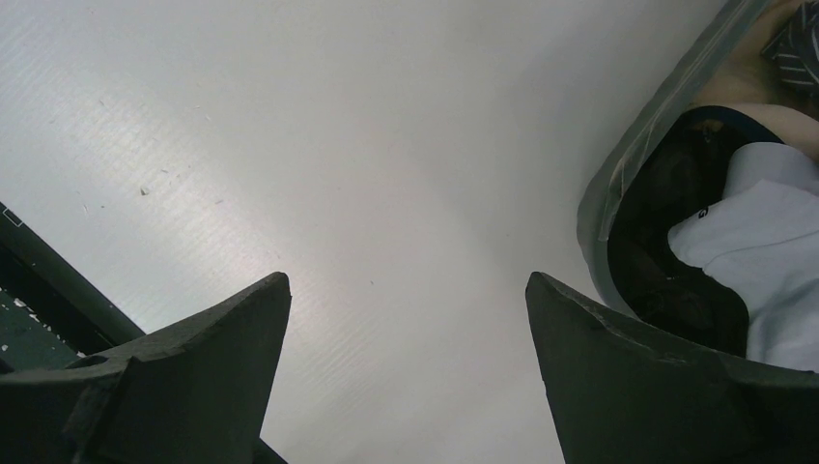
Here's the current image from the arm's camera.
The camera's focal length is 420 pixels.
<question>If I add a logo on one half, which half makes it overlap the part of the white cloth @ (748,239), left or right?</question>
<answer>right</answer>
<question>Because of the striped cloth @ (792,48), which side of the frame is the safe lane, right or left?</question>
<answer>left</answer>
<question>If the striped cloth @ (792,48) were pushed directly away from the centre of the photo, which way would it move in the image, right or left?</question>
<answer>right</answer>
